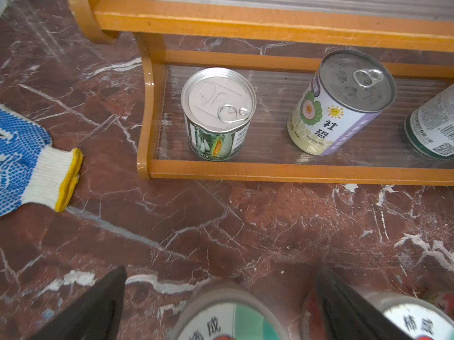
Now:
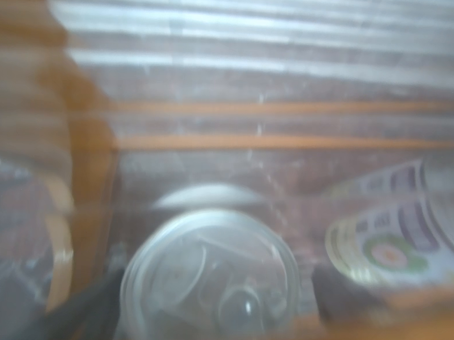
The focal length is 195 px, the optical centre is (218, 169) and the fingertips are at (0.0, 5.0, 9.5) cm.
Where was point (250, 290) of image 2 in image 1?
[232, 103]
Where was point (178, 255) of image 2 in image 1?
[202, 87]
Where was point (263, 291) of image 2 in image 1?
[237, 104]
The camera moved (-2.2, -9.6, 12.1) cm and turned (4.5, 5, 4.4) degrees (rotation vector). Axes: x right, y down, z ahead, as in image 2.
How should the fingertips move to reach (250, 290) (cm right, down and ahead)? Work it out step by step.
Match in image 1: (232, 103)
Lens distortion: small, but non-square pixels can throw off triangulation
Depth by eye ≈ 8.3 cm
Right of the camera ≈ 1.4 cm
Down from the camera ≈ 4.9 cm
Offset = (right, down, depth) − fingertips = (1.4, 4.9, 8.3) − (0.0, 5.0, 9.5) = (1.4, -0.1, -1.2) cm
Between the fingers? yes
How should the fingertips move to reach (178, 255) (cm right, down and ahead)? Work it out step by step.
Match in image 1: (202, 87)
Lens distortion: small, but non-square pixels can throw off triangulation
Depth by eye ≈ 8.4 cm
Right of the camera ≈ -1.7 cm
Down from the camera ≈ 3.5 cm
Offset = (right, down, depth) − fingertips = (-1.7, 3.5, 8.4) − (0.0, 5.0, 9.5) = (-1.7, -1.5, -1.1) cm
Between the fingers? no
